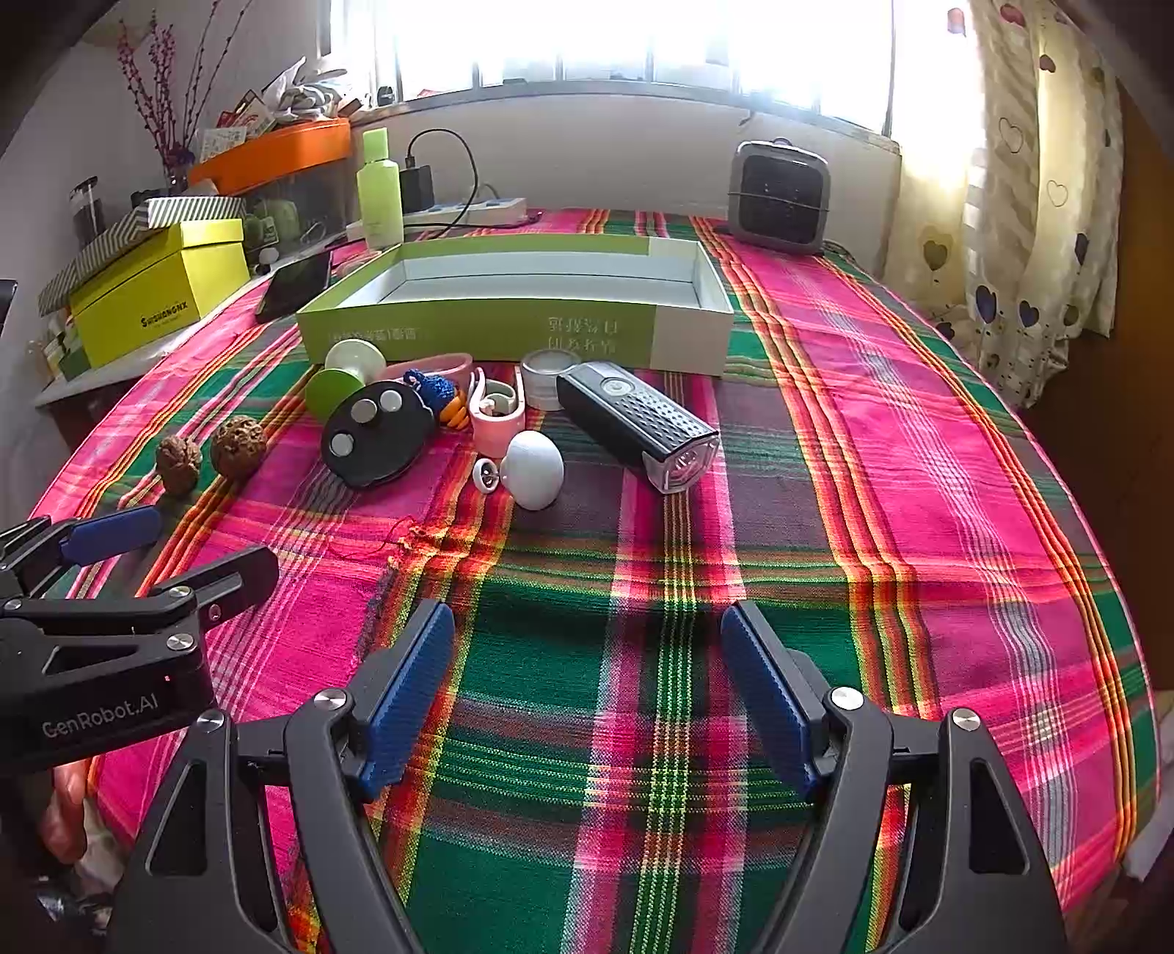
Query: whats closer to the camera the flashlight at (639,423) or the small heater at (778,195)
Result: flashlight
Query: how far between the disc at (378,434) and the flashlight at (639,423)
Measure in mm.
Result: 99
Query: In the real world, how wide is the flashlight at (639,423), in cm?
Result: 3.0
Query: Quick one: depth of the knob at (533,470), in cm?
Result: 14.0
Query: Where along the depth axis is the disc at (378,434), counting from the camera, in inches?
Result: 6.3
